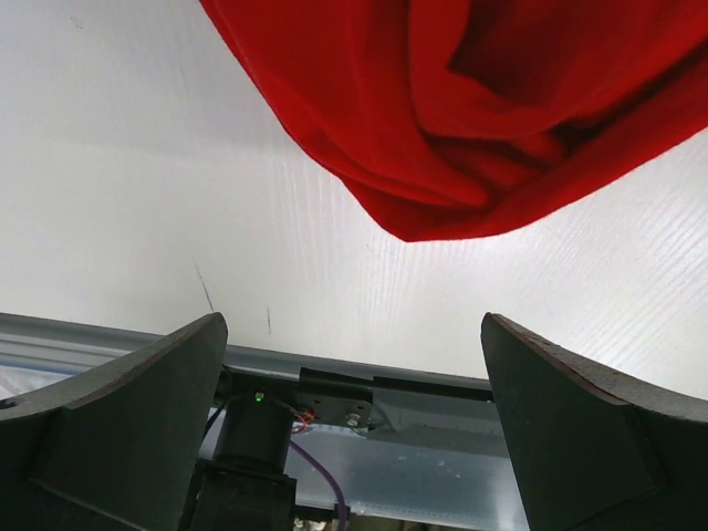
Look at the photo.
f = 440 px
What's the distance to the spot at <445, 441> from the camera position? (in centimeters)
44.3cm
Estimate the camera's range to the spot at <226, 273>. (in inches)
10.6in
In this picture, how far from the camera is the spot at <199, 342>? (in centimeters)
12.5cm
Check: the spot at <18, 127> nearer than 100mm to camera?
no
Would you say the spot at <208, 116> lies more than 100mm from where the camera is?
yes
